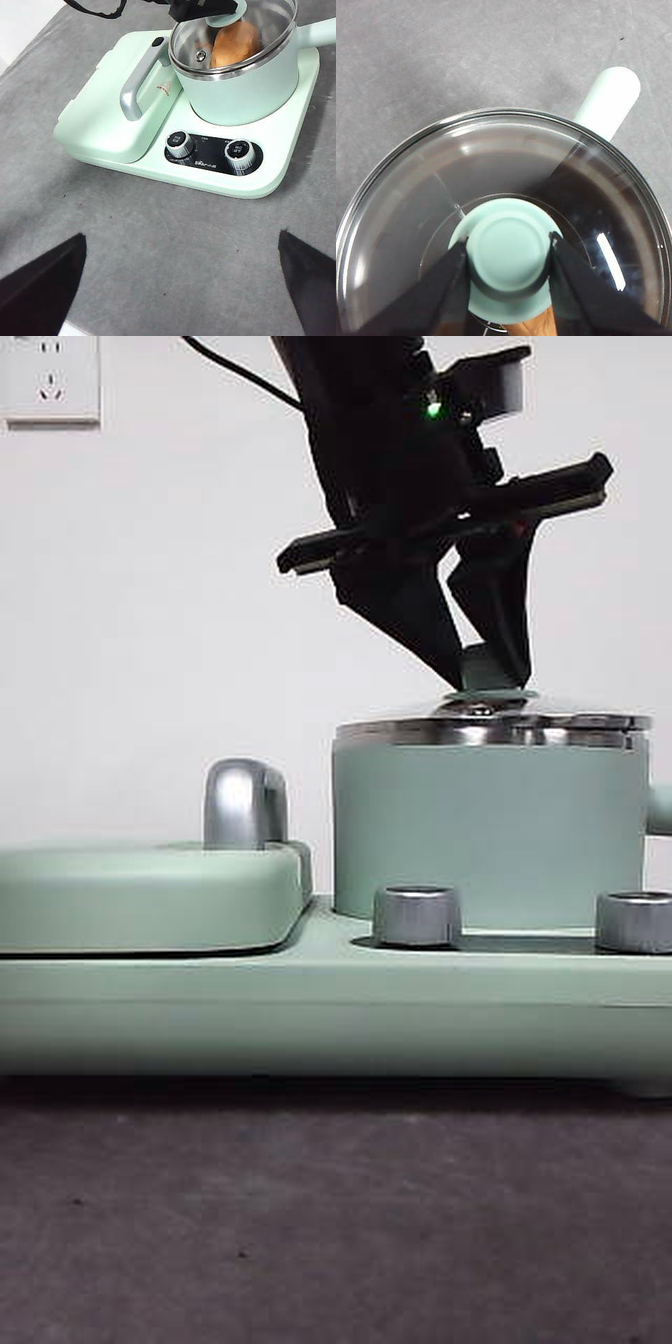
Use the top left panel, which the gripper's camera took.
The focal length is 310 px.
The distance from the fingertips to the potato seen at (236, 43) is 31.1 cm.
